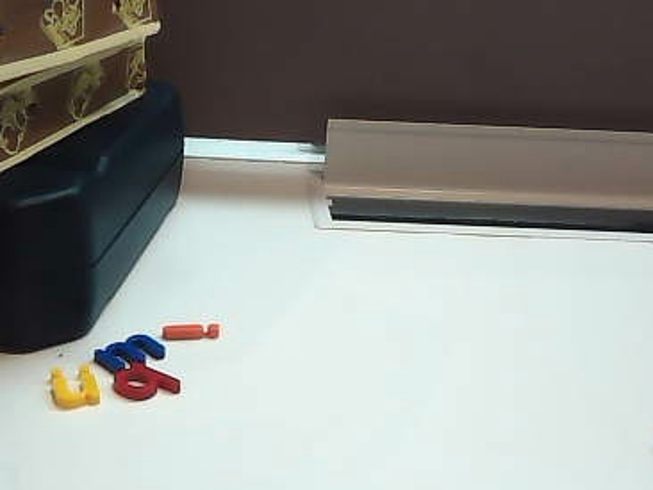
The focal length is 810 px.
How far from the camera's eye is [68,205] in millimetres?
402

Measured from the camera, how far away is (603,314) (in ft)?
1.712

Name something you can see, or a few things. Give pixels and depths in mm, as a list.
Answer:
- dark case (11, 253): 391 mm
- smooth white bench (421, 460): 370 mm

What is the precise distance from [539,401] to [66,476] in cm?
23.9

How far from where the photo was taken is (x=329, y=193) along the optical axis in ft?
2.234

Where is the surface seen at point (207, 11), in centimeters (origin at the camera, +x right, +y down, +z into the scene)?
(-9.7, -19.0, 67.1)

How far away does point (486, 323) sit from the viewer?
498mm

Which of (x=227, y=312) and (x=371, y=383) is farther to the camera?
(x=227, y=312)

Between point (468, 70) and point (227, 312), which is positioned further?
point (468, 70)

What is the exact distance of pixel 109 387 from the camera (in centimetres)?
39.8

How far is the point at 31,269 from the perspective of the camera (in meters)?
0.399

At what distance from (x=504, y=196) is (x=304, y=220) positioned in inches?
7.34

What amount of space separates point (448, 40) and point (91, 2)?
0.336 m

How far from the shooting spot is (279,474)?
351 millimetres

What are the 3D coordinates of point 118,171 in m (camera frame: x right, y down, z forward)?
(-0.119, -0.042, 0.461)

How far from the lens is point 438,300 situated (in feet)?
1.706

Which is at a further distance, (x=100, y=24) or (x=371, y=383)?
(x=100, y=24)

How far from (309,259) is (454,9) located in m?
0.263
